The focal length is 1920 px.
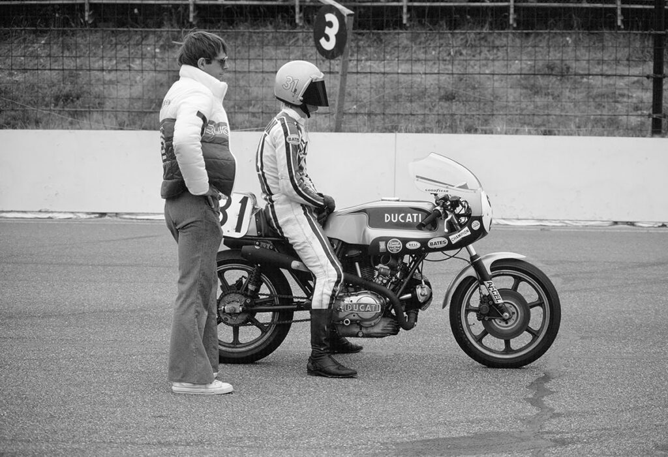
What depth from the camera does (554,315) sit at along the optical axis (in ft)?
38.1

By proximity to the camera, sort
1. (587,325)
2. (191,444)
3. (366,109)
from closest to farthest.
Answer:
(191,444) < (587,325) < (366,109)

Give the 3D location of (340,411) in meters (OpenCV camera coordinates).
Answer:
(0.03, 0.95, 10.01)

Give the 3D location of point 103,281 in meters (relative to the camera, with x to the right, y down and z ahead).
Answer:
(-2.09, 0.48, 17.41)

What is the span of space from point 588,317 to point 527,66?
80.8ft

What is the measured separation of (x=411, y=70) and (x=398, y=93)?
236 cm

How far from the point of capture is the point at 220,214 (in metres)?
11.5

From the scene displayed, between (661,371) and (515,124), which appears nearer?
(661,371)

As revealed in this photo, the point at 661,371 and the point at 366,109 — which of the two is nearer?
the point at 661,371

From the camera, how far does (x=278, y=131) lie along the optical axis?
11.2 metres

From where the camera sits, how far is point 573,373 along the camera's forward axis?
38.0 feet

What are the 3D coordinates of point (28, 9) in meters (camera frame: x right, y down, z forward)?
(-6.53, -4.68, 41.03)

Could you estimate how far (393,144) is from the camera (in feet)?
84.6

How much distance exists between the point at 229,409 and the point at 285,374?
1.50 meters

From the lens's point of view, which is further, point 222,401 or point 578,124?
point 578,124

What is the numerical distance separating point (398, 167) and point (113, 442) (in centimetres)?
1709

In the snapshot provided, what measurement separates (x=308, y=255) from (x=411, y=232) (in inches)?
26.5

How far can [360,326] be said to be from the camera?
11.5 metres

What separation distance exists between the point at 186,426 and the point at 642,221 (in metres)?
16.6

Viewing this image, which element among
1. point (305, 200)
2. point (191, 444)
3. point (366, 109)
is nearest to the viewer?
point (191, 444)

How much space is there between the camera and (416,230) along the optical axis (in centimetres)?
1157

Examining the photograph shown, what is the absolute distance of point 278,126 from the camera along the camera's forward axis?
11.2m

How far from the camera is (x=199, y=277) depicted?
10.4 m
